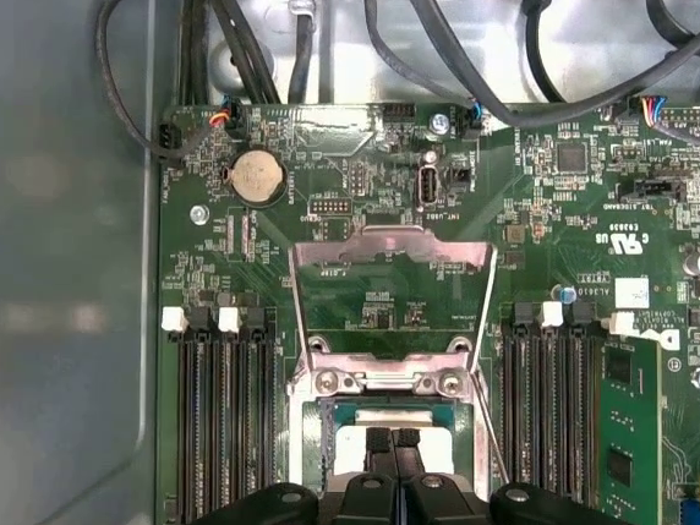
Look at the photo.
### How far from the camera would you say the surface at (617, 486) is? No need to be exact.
17 centimeters

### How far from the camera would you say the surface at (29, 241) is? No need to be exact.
13 centimeters

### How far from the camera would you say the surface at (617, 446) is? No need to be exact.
17 centimeters

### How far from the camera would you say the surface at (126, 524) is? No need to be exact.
17 centimeters

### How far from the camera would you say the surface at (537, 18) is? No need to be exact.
19 centimeters

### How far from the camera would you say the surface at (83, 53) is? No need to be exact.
15 centimeters

